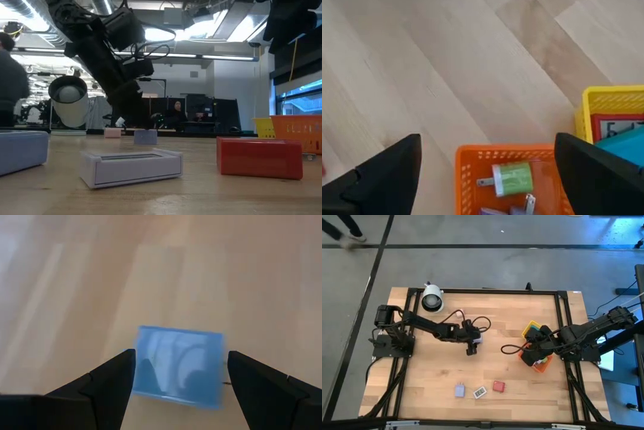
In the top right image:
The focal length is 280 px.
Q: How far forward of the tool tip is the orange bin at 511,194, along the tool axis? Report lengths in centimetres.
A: The orange bin at 511,194 is 11.0 centimetres ahead.
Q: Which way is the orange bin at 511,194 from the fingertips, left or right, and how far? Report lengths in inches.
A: Looks like 1.2 inches to the right.
